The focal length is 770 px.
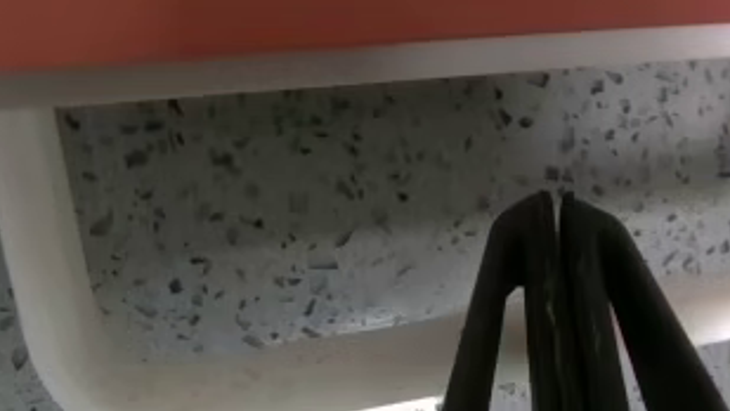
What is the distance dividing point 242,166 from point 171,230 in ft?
0.057

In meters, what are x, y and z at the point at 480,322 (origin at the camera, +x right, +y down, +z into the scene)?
(0.016, 0.016, 0.102)

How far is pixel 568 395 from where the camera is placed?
8.7 centimetres

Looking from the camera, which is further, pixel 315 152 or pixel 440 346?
pixel 315 152

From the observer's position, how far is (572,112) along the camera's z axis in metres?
0.158

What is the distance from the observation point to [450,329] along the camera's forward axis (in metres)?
0.121

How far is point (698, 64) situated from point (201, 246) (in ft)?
0.363

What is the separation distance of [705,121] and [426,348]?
3.57 inches

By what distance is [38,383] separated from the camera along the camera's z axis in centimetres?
14.9

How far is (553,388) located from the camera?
8.8 cm

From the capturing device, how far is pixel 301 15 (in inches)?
2.81

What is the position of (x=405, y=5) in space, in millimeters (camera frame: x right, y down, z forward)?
(4, -19, 73)

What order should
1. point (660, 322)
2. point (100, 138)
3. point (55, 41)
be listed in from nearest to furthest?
point (55, 41) → point (660, 322) → point (100, 138)

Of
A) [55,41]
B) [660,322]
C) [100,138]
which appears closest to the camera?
[55,41]

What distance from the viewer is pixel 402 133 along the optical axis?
0.153 meters

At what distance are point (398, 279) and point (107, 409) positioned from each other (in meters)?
0.066

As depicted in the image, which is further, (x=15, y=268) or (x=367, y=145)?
(x=367, y=145)

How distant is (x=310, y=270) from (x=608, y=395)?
3.17 inches

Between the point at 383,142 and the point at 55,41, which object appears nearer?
the point at 55,41

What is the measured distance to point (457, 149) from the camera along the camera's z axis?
0.509 feet

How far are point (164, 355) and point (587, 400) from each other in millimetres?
92

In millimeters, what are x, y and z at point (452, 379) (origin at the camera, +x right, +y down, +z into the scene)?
(11, 22, 93)

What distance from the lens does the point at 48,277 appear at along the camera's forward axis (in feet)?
0.342
